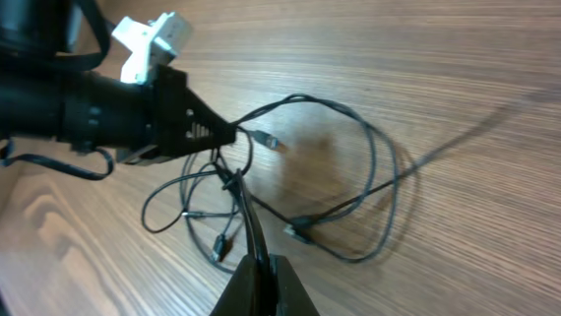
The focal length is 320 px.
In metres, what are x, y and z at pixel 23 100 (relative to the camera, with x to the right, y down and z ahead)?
(-0.163, -0.036, 0.193)

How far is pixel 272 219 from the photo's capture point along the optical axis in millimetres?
350

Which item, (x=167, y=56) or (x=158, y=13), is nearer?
(x=167, y=56)

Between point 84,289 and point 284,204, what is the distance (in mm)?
369

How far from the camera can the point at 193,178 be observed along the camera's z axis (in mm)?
427

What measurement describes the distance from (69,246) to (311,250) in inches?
17.88

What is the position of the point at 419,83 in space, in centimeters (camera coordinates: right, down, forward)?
(13.4, -7.2, 31.1)

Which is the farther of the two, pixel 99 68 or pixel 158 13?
pixel 99 68

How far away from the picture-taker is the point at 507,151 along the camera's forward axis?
260 millimetres

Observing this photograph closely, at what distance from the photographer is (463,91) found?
0.949ft

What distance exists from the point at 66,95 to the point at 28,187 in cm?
63.8

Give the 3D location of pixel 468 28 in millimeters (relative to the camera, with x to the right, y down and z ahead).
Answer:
(176, -122, 302)

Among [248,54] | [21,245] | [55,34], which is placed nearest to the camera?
[55,34]

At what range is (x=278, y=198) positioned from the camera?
35.3cm

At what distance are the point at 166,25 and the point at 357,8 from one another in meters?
0.222

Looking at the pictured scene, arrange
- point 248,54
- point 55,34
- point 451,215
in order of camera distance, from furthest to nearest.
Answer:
point 248,54 > point 451,215 > point 55,34

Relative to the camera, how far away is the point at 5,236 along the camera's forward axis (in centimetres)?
67.0

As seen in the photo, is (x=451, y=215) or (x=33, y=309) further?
(x=33, y=309)

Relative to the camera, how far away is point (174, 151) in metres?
0.260

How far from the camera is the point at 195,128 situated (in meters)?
0.284

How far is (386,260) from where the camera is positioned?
0.281 meters

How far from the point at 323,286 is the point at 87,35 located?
70.7 centimetres

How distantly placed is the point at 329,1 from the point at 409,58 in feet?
0.457
